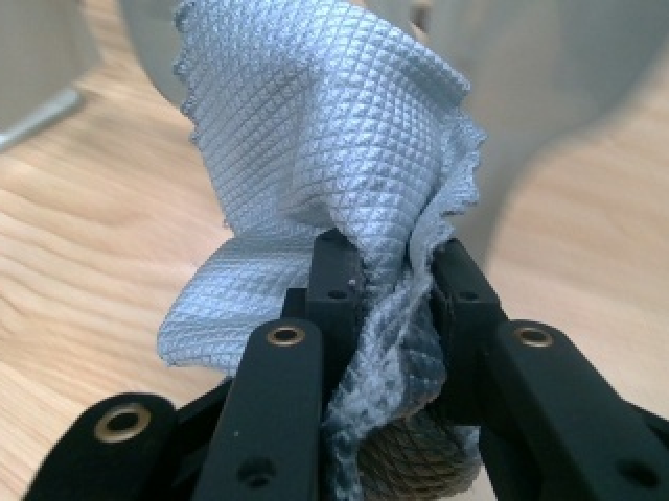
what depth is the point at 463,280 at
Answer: 0.085m
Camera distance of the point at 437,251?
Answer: 0.097m
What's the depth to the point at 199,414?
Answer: 0.068m
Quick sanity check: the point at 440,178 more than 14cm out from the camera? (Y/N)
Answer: N
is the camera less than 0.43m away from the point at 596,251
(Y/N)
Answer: Y
